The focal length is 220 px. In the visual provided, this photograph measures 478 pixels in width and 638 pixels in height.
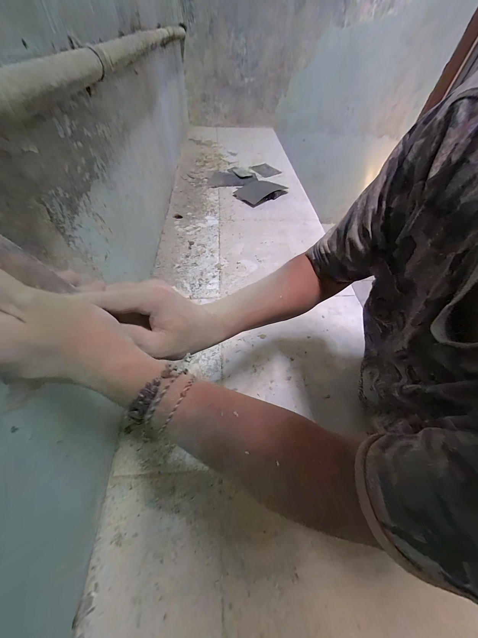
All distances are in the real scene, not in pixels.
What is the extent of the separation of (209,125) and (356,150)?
1.172m

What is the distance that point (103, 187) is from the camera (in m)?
0.387

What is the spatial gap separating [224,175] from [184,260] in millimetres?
645

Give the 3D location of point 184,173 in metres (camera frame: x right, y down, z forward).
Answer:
(-0.264, -0.701, 1.038)

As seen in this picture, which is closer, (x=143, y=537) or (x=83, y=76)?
(x=83, y=76)

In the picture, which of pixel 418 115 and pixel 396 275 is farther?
pixel 418 115

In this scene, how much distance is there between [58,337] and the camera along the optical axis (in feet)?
0.450

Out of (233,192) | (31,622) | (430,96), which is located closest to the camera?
(31,622)

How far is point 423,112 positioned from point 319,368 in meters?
2.227

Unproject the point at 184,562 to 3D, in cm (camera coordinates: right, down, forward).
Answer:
(-7.9, 35.5, 31.5)

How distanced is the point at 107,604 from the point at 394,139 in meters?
2.690

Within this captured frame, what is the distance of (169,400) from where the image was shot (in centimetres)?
15.6

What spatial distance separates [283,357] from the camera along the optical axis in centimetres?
51.1

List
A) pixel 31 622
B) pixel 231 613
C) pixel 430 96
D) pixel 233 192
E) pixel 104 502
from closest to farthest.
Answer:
pixel 31 622 → pixel 231 613 → pixel 104 502 → pixel 233 192 → pixel 430 96

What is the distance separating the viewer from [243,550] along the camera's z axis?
32.8 centimetres

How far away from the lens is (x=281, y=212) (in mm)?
897

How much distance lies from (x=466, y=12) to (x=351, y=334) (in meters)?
2.172

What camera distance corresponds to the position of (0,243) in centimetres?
16.0

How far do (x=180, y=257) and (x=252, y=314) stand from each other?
0.523 meters

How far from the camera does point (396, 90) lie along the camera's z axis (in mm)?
1485

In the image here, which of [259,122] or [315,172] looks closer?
[259,122]

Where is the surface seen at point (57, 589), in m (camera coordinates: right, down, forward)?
(-0.229, 0.341, 0.272)

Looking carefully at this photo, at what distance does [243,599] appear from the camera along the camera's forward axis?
298 millimetres
